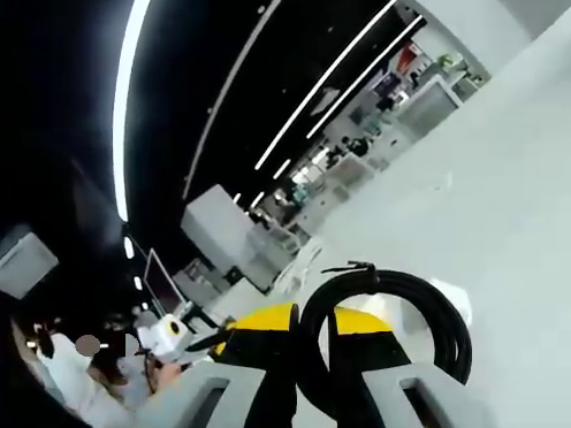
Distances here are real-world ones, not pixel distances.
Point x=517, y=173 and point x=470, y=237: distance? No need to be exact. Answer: Close to 5in.
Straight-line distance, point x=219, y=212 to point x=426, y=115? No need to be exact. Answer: Somewhere around 173in.
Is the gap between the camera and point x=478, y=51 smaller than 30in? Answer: no
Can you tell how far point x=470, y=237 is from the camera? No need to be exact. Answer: I'd estimate 9in.
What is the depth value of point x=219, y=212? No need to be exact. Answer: Close to 195in.
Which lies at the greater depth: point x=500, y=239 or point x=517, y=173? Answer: Point x=517, y=173 is further.
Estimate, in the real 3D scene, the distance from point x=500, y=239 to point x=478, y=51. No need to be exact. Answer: 99in
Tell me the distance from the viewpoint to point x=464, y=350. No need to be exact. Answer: Looks like 3in.
